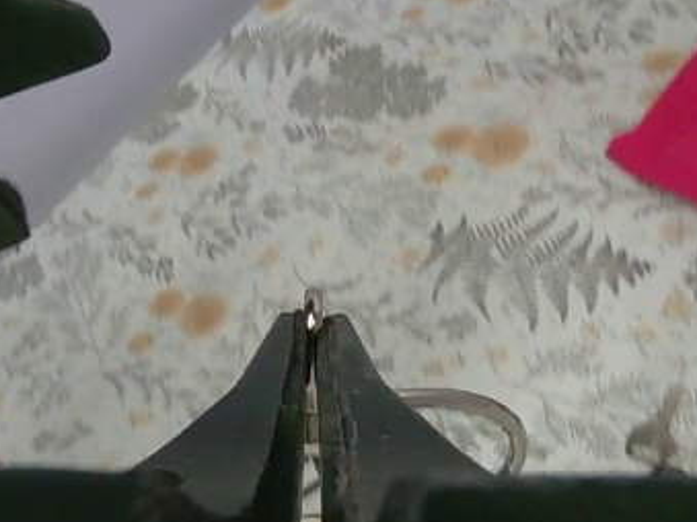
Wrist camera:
Q: Pixel (x=54, y=155) vs pixel (x=83, y=247): how much deeper into the scene is the first?
A: 4.3 in
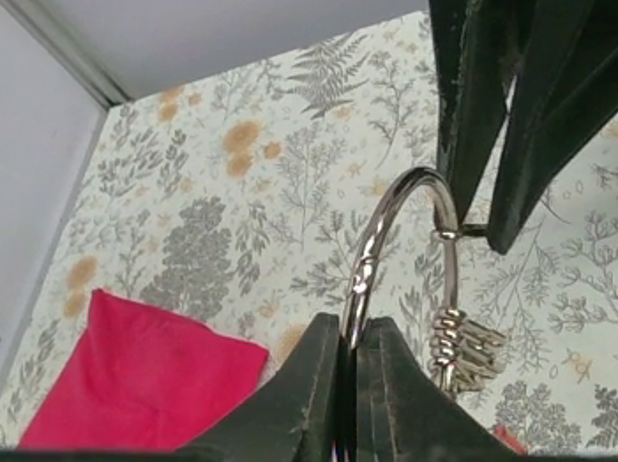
Q: Pixel (x=341, y=41) vs pixel (x=558, y=339): how much deeper into the scene is the first?
A: 12.1 in
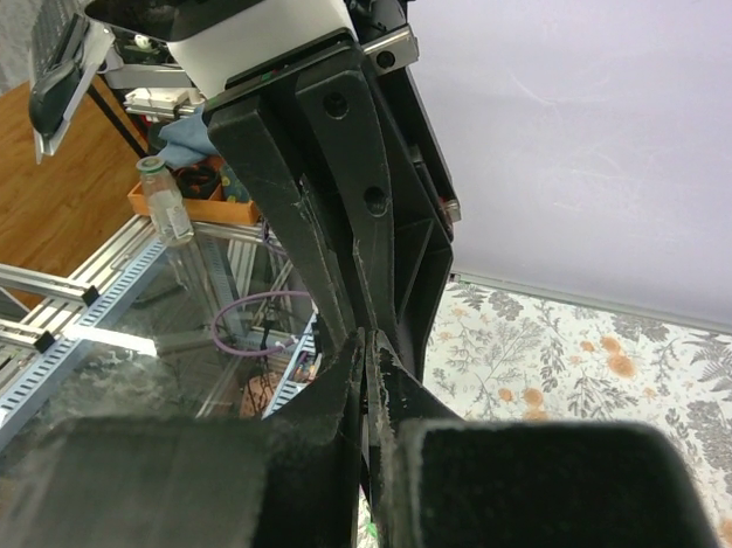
Q: Pixel (x=168, y=173) vs pixel (x=45, y=525): how much deeper into the scene is the first?
A: 31.3 in
